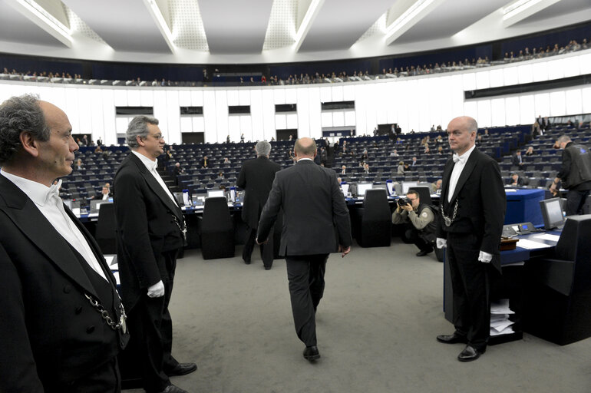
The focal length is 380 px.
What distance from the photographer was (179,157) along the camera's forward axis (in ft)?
60.9

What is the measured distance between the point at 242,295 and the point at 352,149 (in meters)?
16.5

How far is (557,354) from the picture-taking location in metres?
2.73

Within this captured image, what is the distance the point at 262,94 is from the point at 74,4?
13808 millimetres

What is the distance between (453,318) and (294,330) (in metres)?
1.33

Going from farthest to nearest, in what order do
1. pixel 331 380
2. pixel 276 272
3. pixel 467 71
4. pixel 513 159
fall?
1. pixel 467 71
2. pixel 513 159
3. pixel 276 272
4. pixel 331 380

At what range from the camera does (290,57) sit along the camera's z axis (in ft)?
87.5

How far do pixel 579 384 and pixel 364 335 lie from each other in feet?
4.70

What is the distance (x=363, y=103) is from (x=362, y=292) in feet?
82.4

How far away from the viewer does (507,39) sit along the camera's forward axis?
2361cm

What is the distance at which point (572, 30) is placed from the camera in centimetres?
2152

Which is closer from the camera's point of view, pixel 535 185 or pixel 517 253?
pixel 517 253

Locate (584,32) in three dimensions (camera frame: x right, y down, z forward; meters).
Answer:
(16.08, -9.12, 21.17)

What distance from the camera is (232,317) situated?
368 cm

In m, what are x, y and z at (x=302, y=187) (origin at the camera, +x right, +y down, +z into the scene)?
(0.05, -0.07, 2.86)

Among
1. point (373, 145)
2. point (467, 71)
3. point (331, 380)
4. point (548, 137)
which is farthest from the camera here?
point (467, 71)

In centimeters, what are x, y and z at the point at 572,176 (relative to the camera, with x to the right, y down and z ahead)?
(417, -30, 574)

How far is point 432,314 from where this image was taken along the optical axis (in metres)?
3.55

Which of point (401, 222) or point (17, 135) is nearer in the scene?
point (17, 135)

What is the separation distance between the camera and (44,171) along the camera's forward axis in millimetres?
1130

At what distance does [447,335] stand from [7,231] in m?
3.09

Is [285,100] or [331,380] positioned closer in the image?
[331,380]

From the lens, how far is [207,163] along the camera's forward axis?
16.9m
